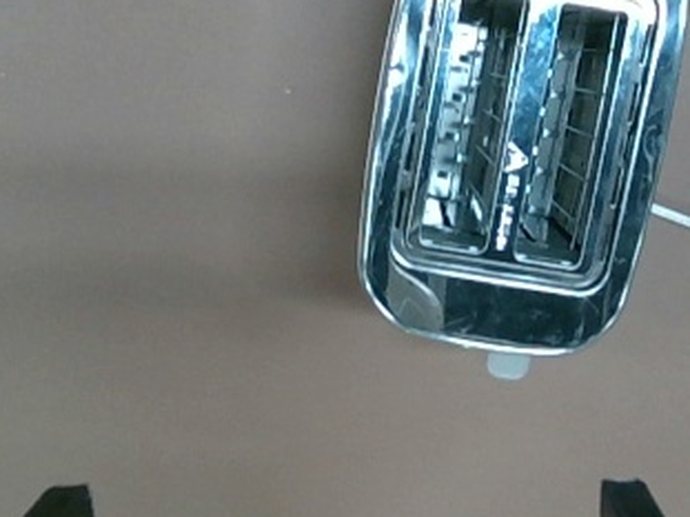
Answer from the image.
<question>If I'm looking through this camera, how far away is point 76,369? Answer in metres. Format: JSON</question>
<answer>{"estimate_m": 0.684}</answer>
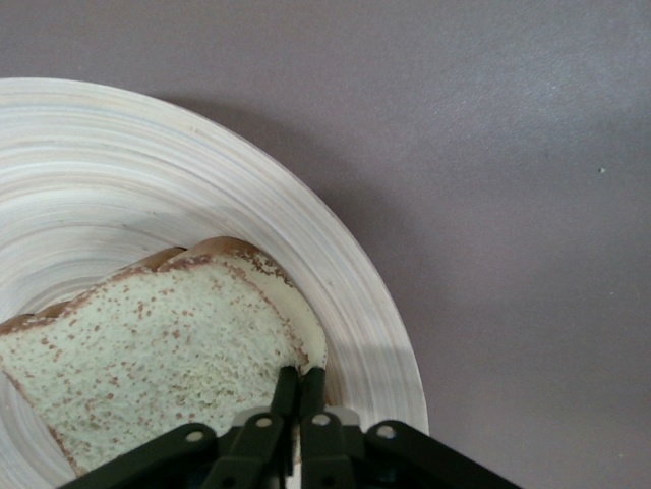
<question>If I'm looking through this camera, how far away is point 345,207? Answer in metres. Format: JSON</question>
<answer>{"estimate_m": 0.180}</answer>
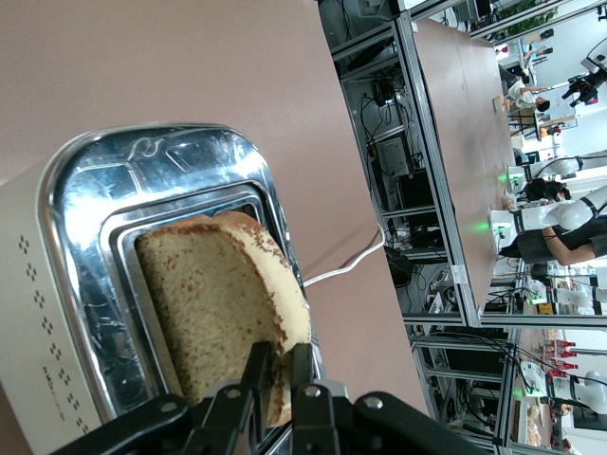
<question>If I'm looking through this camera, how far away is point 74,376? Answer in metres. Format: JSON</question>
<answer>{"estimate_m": 0.164}</answer>
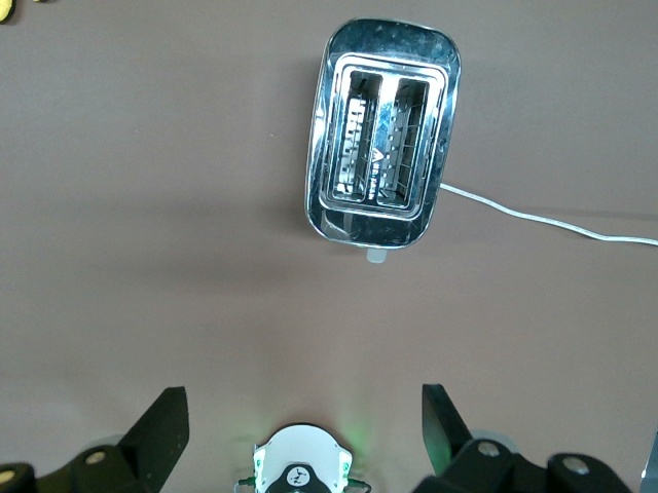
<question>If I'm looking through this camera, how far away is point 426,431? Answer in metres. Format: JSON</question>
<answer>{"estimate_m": 0.143}</answer>
